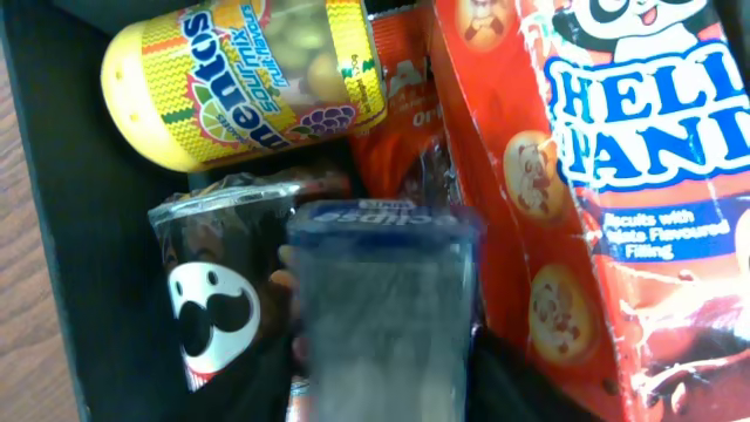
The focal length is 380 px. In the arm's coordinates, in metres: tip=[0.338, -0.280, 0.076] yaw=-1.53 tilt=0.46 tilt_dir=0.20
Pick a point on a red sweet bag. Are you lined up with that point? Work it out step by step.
Red sweet bag: pixel (402, 157)
Where the gripper would land: (373, 345)
Offset right in the picture ≈ 0.006 m
Offset up in the picture ≈ 0.052 m
Picture right, in the arm's axes = (cos(yaw), sin(yaw)) = (cos(-1.53), sin(-1.53)) = (0.041, -0.999)
Picture up, in the arm's axes = (-sin(yaw), cos(yaw)) = (0.999, 0.041)
Move = offset right × picture right + offset up × picture up = 0.006 × (0.041, -0.999) + 0.052 × (0.999, 0.041) = (0.052, -0.004) m
Target = tip + move = (0.338, -0.280) + (0.052, -0.004) = (0.390, -0.284) m
Length of the move = √(0.052² + (-0.004)²) = 0.052 m
Lined up (within 0.02 m)? 0.052 ≥ 0.02, so no
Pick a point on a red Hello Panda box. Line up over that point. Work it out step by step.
Red Hello Panda box: pixel (592, 87)
Where the gripper would land: (373, 345)
Offset right in the picture ≈ 0.044 m
Offset up in the picture ≈ 0.058 m
Picture right, in the arm's axes = (cos(yaw), sin(yaw)) = (cos(-1.53), sin(-1.53)) = (0.041, -0.999)
Picture up, in the arm's axes = (-sin(yaw), cos(yaw)) = (0.999, 0.041)
Move = offset right × picture right + offset up × picture up = 0.044 × (0.041, -0.999) + 0.058 × (0.999, 0.041) = (0.060, -0.042) m
Target = tip + move = (0.338, -0.280) + (0.060, -0.042) = (0.398, -0.322) m
Length of the move = √(0.060² + (-0.042)²) = 0.073 m
Lined up before the move (within 0.02 m)? 0.073 ≥ 0.02, so no
